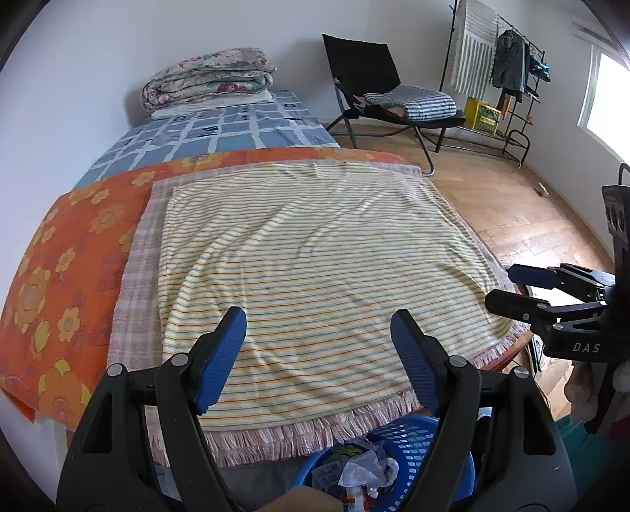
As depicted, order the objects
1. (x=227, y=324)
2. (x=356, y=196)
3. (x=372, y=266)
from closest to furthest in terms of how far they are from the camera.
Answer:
(x=227, y=324)
(x=372, y=266)
(x=356, y=196)

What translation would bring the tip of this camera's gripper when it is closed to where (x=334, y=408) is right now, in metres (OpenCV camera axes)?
(0.018, 0.128, 0.078)

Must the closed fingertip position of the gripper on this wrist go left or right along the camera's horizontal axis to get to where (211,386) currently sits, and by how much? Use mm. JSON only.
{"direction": "left", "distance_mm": 37}

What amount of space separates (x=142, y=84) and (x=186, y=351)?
5.202ft

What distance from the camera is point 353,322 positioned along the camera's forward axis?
0.919 ft

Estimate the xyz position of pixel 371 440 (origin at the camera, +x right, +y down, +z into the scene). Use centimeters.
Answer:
(11.0, 38.6, 36.7)

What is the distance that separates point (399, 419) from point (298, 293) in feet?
0.73

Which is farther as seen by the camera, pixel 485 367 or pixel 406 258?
pixel 406 258

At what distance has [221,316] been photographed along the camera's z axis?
26.5 centimetres

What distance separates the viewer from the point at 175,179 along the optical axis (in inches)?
17.50

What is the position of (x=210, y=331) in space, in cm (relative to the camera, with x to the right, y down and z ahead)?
(-12.2, 9.6, 24.9)

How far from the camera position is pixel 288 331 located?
0.868 ft

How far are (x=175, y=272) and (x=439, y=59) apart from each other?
229.0 centimetres

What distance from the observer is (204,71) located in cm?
89.8

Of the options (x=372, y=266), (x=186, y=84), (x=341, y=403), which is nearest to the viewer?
(x=341, y=403)

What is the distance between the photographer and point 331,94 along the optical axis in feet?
5.29

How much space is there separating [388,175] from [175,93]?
1.17 m

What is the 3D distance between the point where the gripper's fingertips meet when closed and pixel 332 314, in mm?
162

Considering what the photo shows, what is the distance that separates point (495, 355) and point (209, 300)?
408 mm

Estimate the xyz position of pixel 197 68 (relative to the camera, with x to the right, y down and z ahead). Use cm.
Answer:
(-59.8, -90.2, 85.7)

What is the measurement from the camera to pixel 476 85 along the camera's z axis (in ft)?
4.29

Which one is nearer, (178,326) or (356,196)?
(178,326)

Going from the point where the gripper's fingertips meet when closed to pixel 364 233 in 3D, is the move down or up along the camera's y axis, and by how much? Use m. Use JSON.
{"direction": "up", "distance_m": 0.060}

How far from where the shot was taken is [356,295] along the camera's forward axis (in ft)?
1.01

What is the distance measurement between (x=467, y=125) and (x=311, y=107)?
1.36 meters

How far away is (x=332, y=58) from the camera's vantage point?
1.23 m
